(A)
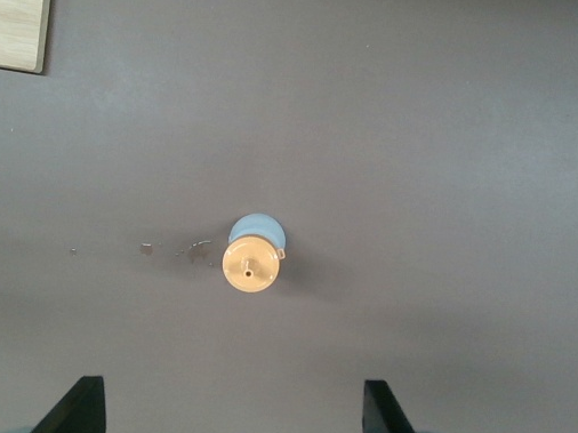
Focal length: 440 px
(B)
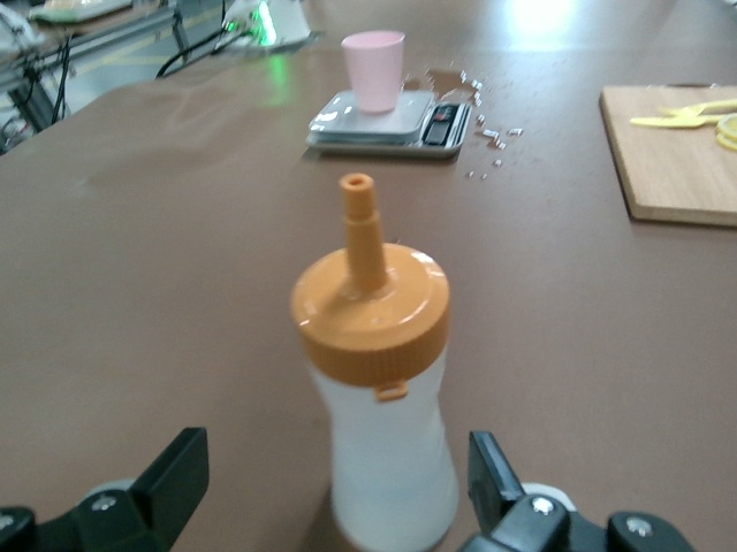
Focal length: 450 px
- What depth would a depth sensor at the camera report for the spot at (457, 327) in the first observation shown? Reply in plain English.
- Looking through the camera, the spot at (457, 327) in the first observation shown is about 58.6 centimetres away.
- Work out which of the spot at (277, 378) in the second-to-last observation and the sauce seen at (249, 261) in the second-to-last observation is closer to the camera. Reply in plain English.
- From the camera's viewpoint, the closer of the spot at (277, 378) in the second-to-last observation and the sauce seen at (249, 261) in the second-to-last observation is the sauce seen at (249, 261) in the second-to-last observation.
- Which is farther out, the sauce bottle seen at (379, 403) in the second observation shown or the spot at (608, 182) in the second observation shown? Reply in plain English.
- From the camera's viewpoint, the farther of the sauce bottle seen at (379, 403) in the second observation shown and the spot at (608, 182) in the second observation shown is the spot at (608, 182) in the second observation shown.
